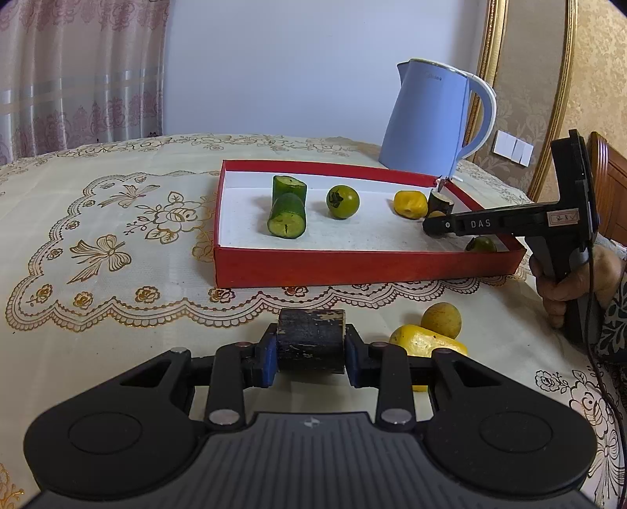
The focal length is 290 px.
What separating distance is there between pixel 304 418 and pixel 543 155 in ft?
4.106

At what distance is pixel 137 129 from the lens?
1.015 meters

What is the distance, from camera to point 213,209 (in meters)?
0.290

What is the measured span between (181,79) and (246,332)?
1271mm

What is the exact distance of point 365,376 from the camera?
99 mm

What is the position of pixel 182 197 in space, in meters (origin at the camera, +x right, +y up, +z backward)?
(-0.145, 0.070, -0.302)

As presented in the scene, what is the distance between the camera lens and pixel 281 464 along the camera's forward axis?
1.83 inches

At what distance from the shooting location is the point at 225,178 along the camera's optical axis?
12.84 inches

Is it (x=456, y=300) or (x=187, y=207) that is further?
(x=187, y=207)

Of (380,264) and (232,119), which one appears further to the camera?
(232,119)

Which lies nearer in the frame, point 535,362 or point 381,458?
point 381,458

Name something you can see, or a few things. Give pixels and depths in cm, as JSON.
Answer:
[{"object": "small green fruit", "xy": [481, 245], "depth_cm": 25.5}]

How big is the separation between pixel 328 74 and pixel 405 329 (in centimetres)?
109.3

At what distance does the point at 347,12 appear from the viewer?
788 mm

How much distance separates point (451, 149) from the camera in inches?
18.82

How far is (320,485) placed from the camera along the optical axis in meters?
0.041

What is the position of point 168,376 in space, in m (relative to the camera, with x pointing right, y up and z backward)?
(-0.043, -0.035, -0.076)

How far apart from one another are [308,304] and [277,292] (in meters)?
0.024
